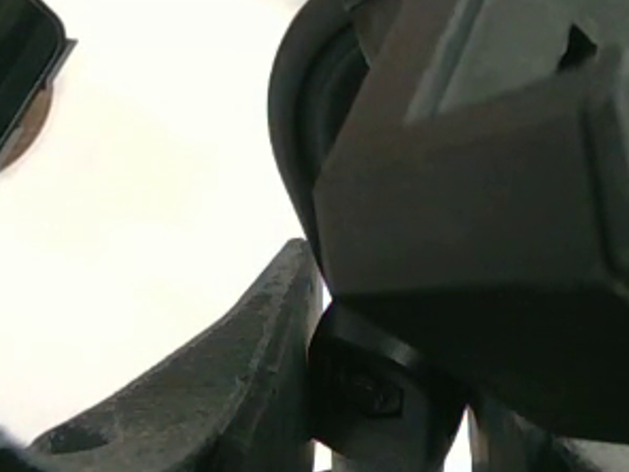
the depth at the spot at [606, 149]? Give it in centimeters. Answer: 6.8
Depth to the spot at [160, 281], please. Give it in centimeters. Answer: 42.0
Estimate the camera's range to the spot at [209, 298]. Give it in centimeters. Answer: 42.2
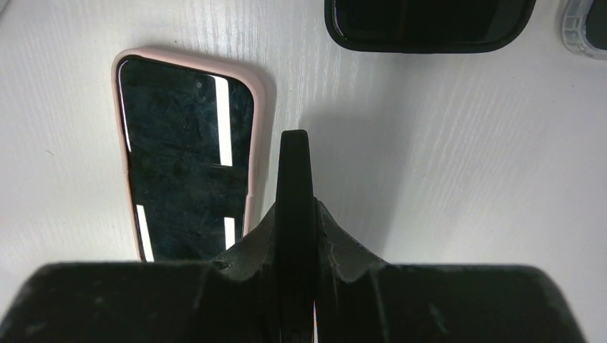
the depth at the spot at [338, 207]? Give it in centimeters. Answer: 17.7
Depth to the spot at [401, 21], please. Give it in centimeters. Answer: 12.1
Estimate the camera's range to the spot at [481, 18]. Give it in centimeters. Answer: 11.6
